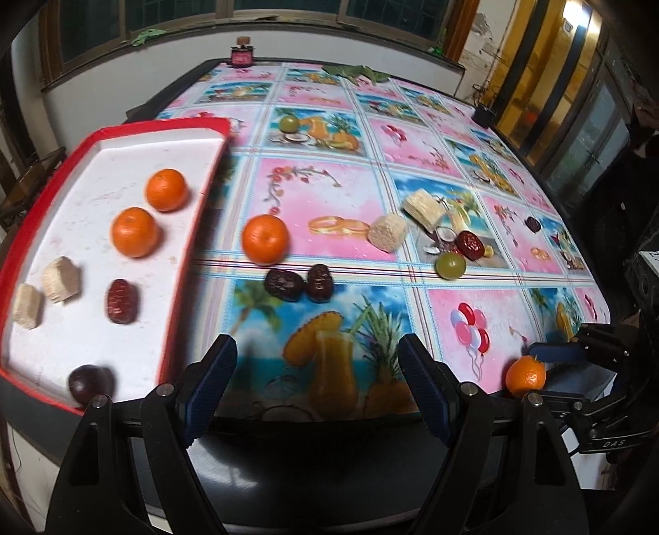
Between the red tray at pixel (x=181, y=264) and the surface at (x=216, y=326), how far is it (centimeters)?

The distance is about 5 cm.

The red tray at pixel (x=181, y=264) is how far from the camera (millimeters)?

Roughly 130 mm.

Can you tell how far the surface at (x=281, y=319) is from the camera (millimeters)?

158 mm, roughly.

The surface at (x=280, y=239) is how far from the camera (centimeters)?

I'd estimate 17 cm.

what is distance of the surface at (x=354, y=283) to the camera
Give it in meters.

It's about 0.18 m away.

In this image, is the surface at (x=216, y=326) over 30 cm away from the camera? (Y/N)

N.

